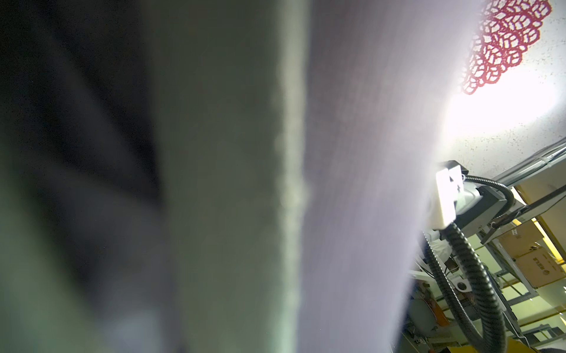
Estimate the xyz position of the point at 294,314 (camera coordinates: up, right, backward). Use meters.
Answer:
(-0.040, 0.007, -0.060)

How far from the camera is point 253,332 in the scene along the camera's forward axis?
0.061 m

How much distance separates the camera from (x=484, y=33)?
0.550 meters

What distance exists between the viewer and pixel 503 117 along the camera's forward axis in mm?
593

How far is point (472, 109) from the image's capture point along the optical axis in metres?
0.597

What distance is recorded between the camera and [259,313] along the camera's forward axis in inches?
2.28

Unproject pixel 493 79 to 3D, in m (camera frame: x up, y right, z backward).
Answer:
(0.255, 0.644, -0.569)

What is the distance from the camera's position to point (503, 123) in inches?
23.53

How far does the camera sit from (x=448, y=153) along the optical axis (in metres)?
0.646

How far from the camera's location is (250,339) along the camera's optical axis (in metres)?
0.059

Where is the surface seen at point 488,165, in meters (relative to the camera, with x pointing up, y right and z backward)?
(0.029, 0.713, -0.643)

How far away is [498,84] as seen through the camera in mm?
570
